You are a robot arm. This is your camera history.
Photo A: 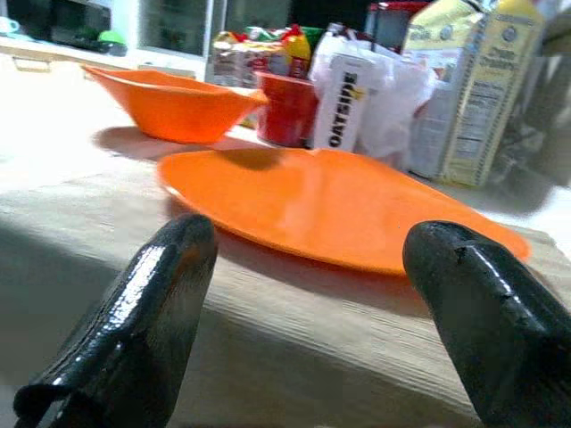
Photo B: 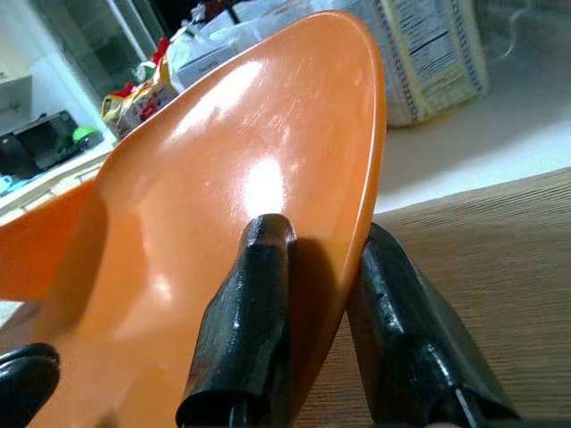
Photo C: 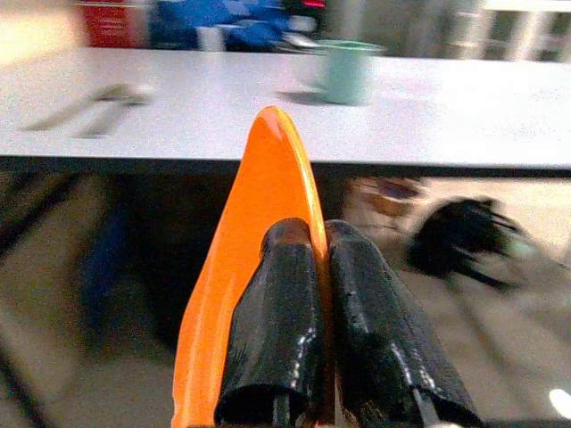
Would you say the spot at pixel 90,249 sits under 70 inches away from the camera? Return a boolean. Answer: True
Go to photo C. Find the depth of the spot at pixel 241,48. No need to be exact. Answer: Around 38 inches.
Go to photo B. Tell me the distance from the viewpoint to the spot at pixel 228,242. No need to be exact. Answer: It's 5 inches away.
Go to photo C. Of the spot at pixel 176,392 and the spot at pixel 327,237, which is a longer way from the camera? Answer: The spot at pixel 176,392, by depth.
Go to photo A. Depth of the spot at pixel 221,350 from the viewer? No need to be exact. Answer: 5 inches from the camera.
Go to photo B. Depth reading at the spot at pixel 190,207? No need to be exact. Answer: Approximately 7 inches.
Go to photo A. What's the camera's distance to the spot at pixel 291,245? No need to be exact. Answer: 7 inches, roughly.
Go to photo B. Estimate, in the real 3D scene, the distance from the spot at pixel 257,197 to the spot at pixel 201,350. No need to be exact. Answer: It comes to 3 inches.
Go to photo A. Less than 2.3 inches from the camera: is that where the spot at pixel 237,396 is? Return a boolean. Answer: False
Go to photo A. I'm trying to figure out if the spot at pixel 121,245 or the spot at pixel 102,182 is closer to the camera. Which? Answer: the spot at pixel 121,245
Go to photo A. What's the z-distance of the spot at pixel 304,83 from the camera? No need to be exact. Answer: Somewhere near 17 inches.
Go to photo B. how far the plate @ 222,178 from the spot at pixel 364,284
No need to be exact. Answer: I'd say 4 inches.
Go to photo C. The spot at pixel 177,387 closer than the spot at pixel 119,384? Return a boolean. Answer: True
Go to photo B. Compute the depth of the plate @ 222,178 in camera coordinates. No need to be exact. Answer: The depth is 6 inches.
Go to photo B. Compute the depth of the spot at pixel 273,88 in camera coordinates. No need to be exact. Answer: It's 6 inches away.
